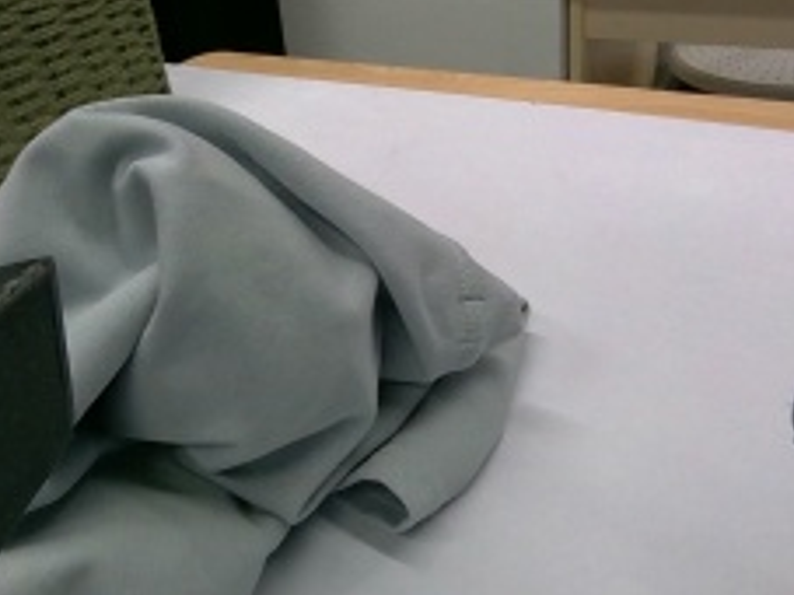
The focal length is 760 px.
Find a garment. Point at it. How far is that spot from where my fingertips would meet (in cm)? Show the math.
Where the fingertips would meet: at (422, 278), depth ≈ 11.2 cm
Garment: at (218, 271), depth ≈ 20.7 cm
Ahead = object depth - fingertip depth = 20.7 - 11.2 = 9.5 cm
Right of the fingertips ≈ -4.8 cm
Down from the fingertips ≈ 0.4 cm
Distance = √(ahead² + right² + down²) = √(9.5² + (-4.8)² + 0.4²) = 10.7 cm
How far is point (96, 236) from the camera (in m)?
0.223
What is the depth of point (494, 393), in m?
0.260
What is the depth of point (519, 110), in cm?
49.1
